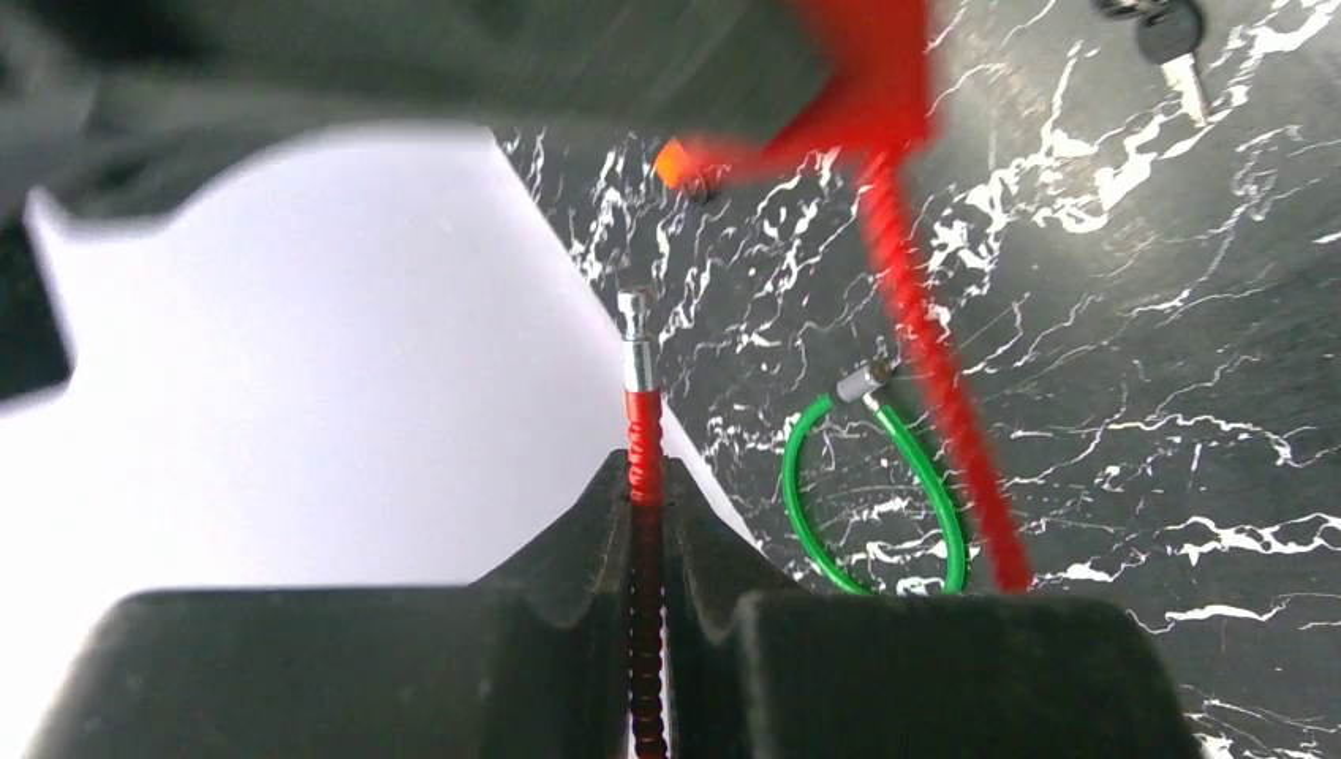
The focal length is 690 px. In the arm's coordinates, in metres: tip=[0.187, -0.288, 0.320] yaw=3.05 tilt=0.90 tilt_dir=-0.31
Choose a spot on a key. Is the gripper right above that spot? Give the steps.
Key: pixel (1161, 40)
Where the gripper would land: (1190, 141)
Offset right in the picture ~ -0.028 m
Offset up in the picture ~ 0.037 m
Picture right, in the arm's axes = (cos(yaw), sin(yaw)) = (cos(3.05), sin(3.05)) = (-0.996, 0.091)
Picture up, in the arm's axes = (-sin(yaw), cos(yaw)) = (-0.091, -0.996)
Move = offset right * picture right + offset up * picture up = -0.028 * (-0.996, 0.091) + 0.037 * (-0.091, -0.996) = (0.025, -0.039) m
Goal = tip + move = (0.187, -0.288) + (0.025, -0.039) = (0.212, -0.327) m
Length of the move = sqrt(0.025**2 + (-0.039)**2) = 0.046 m
Lined up (within 0.02 m)? 0.046 >= 0.02, so no
